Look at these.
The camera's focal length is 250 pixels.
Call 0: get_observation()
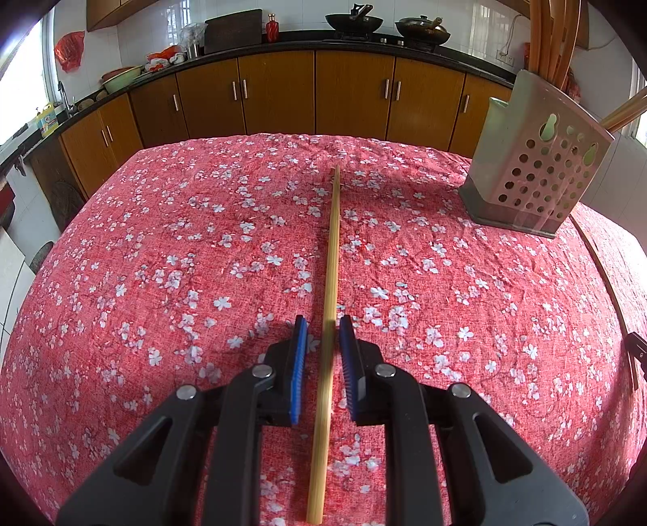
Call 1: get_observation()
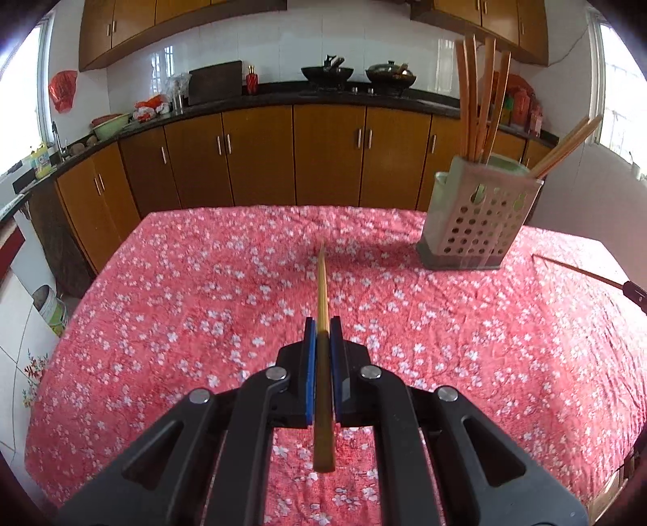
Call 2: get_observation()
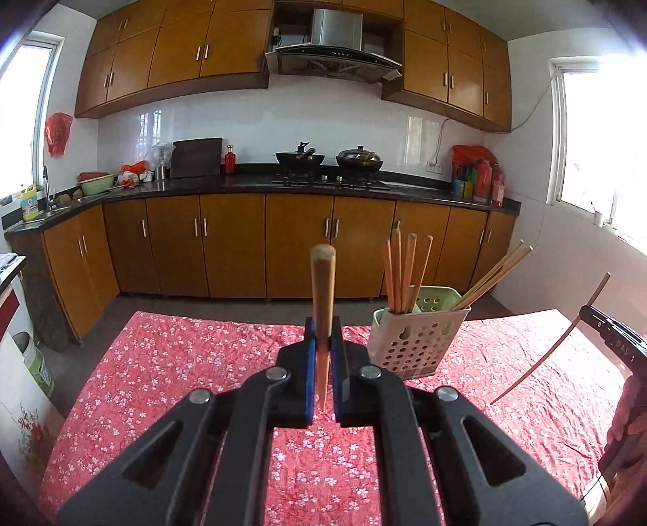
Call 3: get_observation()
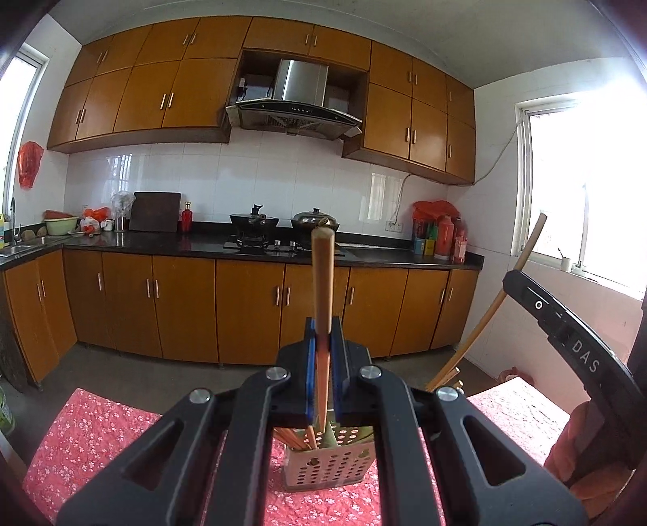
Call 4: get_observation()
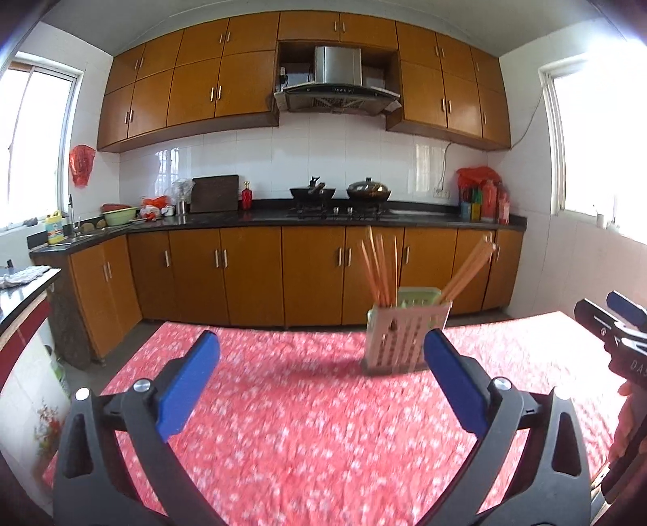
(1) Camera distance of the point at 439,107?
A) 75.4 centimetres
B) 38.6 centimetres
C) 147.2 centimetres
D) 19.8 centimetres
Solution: C) 147.2 centimetres
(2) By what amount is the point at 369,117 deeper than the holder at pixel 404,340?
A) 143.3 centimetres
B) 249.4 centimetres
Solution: A) 143.3 centimetres
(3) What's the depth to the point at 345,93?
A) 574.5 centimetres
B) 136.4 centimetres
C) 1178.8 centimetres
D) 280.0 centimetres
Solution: B) 136.4 centimetres
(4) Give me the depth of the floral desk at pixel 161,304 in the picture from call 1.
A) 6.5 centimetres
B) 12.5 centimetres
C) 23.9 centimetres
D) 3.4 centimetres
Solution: C) 23.9 centimetres
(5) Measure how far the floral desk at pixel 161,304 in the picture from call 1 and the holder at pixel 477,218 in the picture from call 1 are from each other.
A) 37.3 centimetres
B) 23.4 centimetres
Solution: A) 37.3 centimetres
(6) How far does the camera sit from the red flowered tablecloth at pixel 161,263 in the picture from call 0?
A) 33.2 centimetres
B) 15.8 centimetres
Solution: B) 15.8 centimetres
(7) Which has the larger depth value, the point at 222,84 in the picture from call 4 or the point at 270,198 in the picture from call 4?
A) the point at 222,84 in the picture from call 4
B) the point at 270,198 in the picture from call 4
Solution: B) the point at 270,198 in the picture from call 4
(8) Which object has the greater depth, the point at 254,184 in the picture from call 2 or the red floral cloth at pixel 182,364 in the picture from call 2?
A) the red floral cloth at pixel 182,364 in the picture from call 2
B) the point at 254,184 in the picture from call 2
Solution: B) the point at 254,184 in the picture from call 2
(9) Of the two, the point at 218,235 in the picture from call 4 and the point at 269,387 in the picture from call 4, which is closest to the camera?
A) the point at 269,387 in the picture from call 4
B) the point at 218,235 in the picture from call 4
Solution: A) the point at 269,387 in the picture from call 4
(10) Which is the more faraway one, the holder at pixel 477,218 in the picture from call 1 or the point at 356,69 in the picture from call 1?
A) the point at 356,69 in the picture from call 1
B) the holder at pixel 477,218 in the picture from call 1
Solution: A) the point at 356,69 in the picture from call 1
